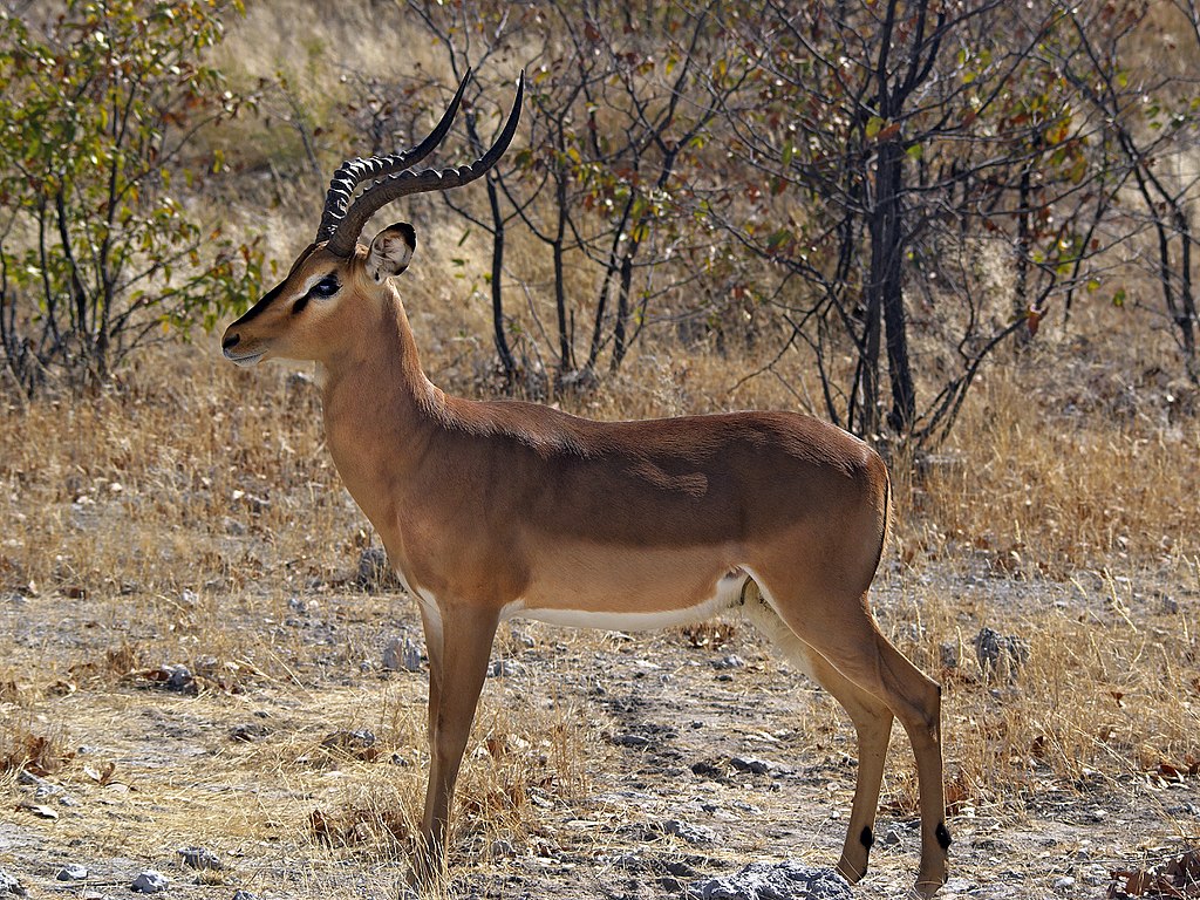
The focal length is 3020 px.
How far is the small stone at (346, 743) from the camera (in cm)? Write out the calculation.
Edges: (320, 745), (377, 745)
True size ≈ 22.6 cm
Size in the image = 377 − 320 = 57 px
Depth = focal length × true size ÷ size in the image = 3020 × 22.6 ÷ 57 = 1197.4 cm
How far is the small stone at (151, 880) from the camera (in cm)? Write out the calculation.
Edges: (130, 884), (168, 884)
True size ≈ 11.9 cm
Size in the image = 168 − 130 = 38 px
Depth = focal length × true size ÷ size in the image = 3020 × 11.9 ÷ 38 = 945.7 cm
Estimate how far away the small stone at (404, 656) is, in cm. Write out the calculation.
Edges: (381, 654), (421, 654)
True size ≈ 18.6 cm
Size in the image = 421 − 381 = 40 px
Depth = focal length × true size ÷ size in the image = 3020 × 18.6 ÷ 40 = 1404.3 cm
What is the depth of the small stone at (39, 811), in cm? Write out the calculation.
Edges: (18, 803), (59, 817)
True size ≈ 15.1 cm
Size in the image = √((59 − 18)² + (817 − 803)²) = 43 px
Depth = focal length × true size ÷ size in the image = 3020 × 15.1 ÷ 43 = 1060.5 cm
